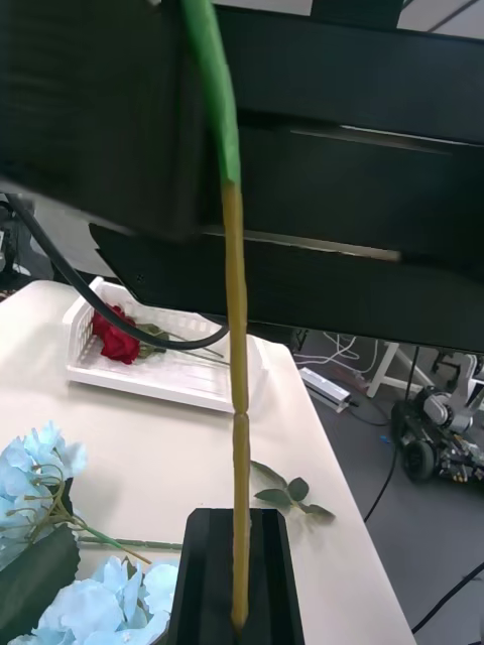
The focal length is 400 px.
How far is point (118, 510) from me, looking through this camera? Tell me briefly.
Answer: Point (118, 510) sits about 0.480m away.
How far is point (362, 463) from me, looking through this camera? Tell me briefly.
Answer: Point (362, 463) sits about 2.070m away.
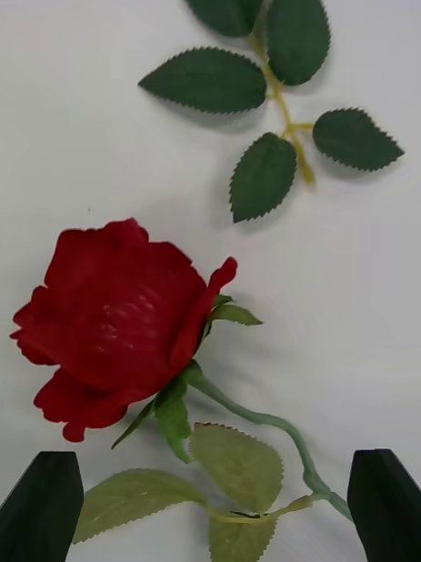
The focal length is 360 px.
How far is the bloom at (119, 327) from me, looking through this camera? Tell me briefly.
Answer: The bloom at (119, 327) sits about 0.107m away.
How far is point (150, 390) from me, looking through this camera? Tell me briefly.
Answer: Point (150, 390) sits about 0.117m away.
